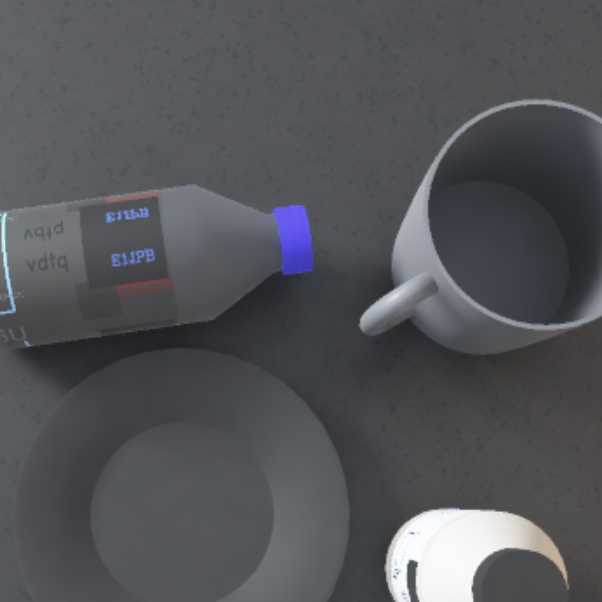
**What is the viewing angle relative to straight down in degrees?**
13°

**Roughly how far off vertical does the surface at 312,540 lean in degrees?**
70°

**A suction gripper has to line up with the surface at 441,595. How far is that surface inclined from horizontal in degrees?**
57°

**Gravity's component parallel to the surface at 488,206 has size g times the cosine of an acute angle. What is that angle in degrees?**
90°

